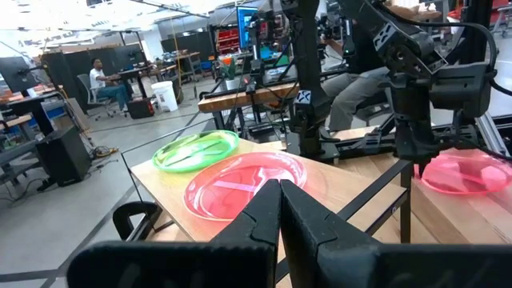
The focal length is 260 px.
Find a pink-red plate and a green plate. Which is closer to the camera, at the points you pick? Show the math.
Pink-red plate: pixel (222, 188), depth ≈ 34.1 cm
Green plate: pixel (190, 153), depth ≈ 46.4 cm
Comparison: 34.1 < 46.4
Answer: pink-red plate
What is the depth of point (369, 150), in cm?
63.7
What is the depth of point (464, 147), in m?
0.436
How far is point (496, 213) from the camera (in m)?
0.407
